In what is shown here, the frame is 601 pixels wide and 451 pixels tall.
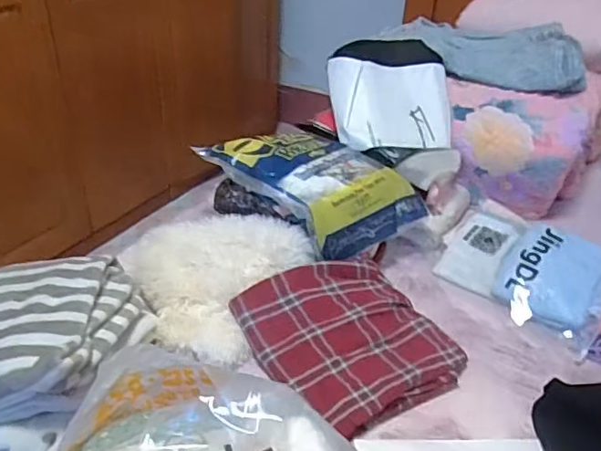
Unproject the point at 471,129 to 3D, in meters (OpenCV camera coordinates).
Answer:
(0.361, -0.203, 1.172)

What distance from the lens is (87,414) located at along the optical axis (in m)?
0.479

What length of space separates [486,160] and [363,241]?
0.387 m

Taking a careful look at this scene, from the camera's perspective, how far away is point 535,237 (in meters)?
1.008

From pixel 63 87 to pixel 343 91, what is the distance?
80.7cm

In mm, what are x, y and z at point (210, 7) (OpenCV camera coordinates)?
(-312, -750, 1875)

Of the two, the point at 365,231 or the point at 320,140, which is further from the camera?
the point at 320,140

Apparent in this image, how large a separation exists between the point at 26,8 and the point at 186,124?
63.3cm

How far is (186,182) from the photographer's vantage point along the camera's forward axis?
1.966 m

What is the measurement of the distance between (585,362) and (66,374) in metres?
0.743

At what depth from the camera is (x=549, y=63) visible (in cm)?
119.0

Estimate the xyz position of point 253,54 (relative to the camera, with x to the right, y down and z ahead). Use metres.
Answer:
(-0.187, -0.685, 2.185)

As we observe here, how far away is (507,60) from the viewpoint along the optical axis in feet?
4.019

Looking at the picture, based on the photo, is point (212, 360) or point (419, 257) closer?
point (212, 360)

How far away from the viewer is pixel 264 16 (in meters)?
2.195

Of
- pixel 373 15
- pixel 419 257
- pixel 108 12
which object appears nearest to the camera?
pixel 419 257

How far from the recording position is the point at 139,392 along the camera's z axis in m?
0.554

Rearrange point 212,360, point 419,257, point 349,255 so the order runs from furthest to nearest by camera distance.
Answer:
point 419,257 → point 349,255 → point 212,360

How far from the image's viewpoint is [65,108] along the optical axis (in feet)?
4.784

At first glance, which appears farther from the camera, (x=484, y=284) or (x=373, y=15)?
(x=373, y=15)

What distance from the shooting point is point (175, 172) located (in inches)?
74.60

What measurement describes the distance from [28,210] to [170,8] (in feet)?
2.481

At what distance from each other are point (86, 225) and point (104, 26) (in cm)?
59.1
